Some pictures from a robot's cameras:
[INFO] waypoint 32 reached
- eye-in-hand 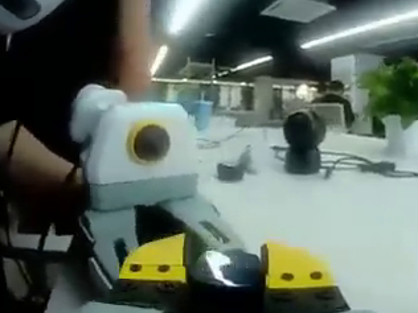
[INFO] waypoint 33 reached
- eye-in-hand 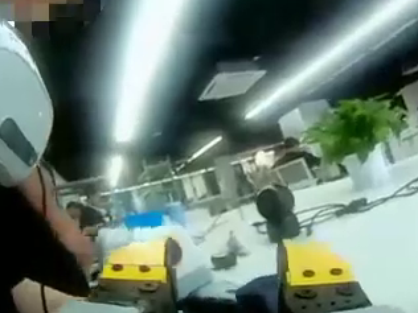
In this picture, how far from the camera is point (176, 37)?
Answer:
284.8 cm
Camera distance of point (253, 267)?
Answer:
51.0 cm
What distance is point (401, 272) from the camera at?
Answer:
24.6 cm
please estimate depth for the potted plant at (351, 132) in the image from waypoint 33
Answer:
80.1 cm
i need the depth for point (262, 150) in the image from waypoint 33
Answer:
509.8 cm
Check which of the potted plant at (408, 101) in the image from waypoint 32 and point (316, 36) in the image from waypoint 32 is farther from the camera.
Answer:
Point (316, 36) in the image from waypoint 32
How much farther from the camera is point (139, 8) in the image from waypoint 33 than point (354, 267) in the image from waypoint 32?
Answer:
203.7 cm
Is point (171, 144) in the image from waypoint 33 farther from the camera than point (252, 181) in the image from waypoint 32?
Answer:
Yes
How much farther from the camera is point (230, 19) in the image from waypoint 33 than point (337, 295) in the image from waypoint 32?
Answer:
265.4 cm
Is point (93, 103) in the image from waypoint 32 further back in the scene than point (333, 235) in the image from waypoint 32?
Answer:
No
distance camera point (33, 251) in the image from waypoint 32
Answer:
34.6 cm
